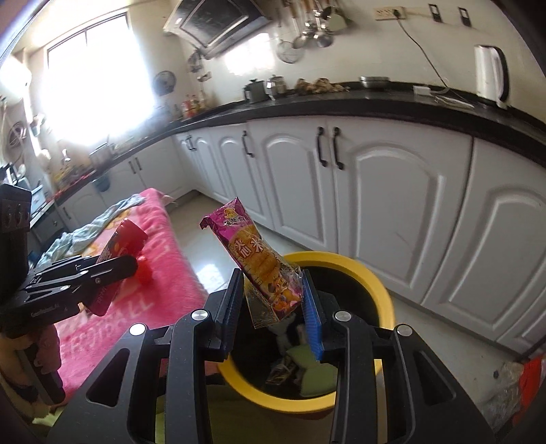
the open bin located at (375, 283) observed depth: 286 mm.
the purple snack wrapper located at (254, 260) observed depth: 118 mm.
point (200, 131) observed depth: 1182 mm.
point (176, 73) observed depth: 1793 mm.
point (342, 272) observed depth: 343 mm.
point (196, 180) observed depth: 1773 mm.
